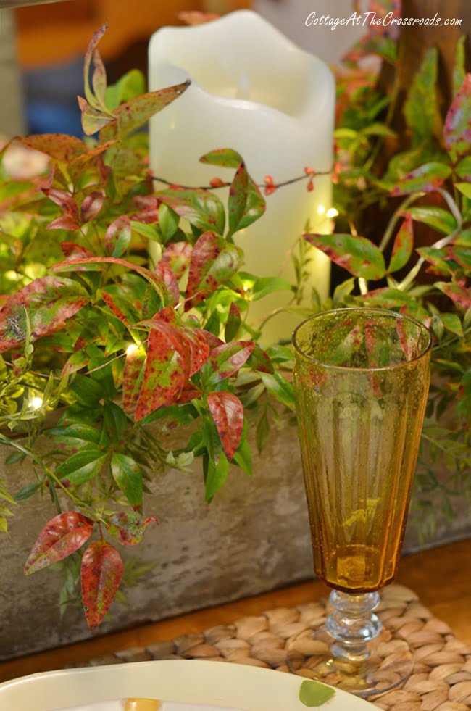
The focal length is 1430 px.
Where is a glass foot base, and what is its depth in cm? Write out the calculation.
Location: (351, 672)
Edge pixels: (288, 658), (411, 668)
Size in pixels = √((411 - 288)² + (668 - 658)²) = 123 px
Physical size ≈ 6.6 cm
Distance = focal length × physical size / size in pixels = 1430 × 6.6 / 123 = 76.7 cm
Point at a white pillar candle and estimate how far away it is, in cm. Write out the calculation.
Location: (256, 126)
Edge pixels: (213, 22), (300, 317)
Size in pixels = √((300 - 213)² + (317 - 22)²) = 308 px
Physical size ≈ 17.7 cm
Distance = focal length × physical size / size in pixels = 1430 × 17.7 / 308 = 82.2 cm
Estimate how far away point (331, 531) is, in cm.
72.3
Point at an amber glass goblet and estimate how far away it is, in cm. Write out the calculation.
Location: (359, 476)
Edge pixels: (353, 691), (364, 308)
Size in pixels = √((364 - 353)² + (691 - 308)²) = 383 px
Physical size ≈ 19.1 cm
Distance = focal length × physical size / size in pixels = 1430 × 19.1 / 383 = 71.3 cm
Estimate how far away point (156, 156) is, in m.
0.828
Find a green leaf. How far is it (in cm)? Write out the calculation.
Location: (422, 98)
Edge pixels: (414, 146), (430, 47)
Size in pixels = √((430 - 414)² + (146 - 47)²) = 100 px
Physical size ≈ 6.1 cm
Distance = focal length × physical size / size in pixels = 1430 × 6.1 / 100 = 87.2 cm
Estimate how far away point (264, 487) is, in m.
0.797
